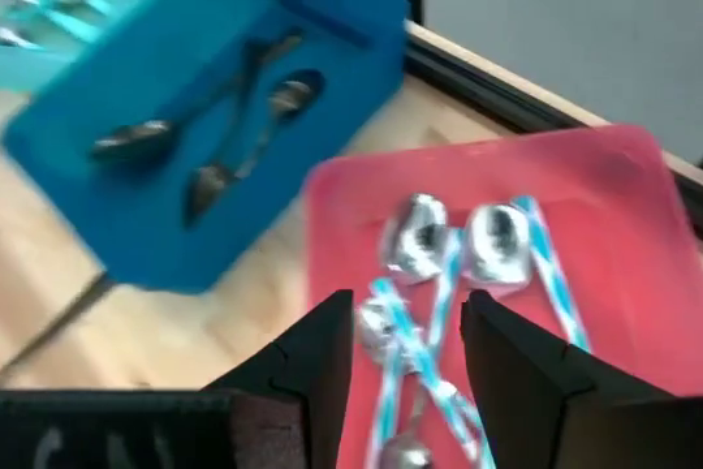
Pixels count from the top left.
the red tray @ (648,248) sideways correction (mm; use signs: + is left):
-159
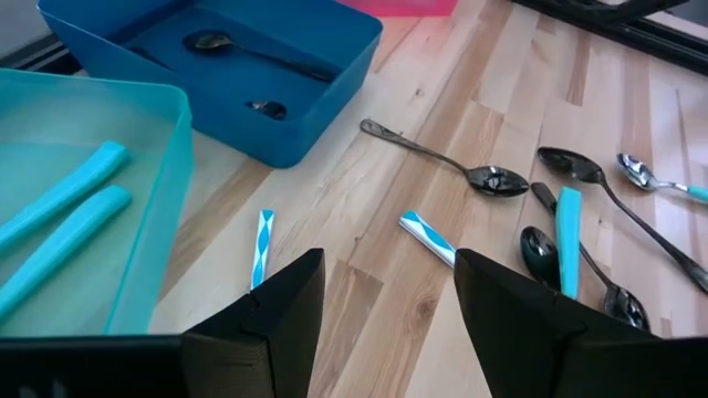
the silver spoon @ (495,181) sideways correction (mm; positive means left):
-119
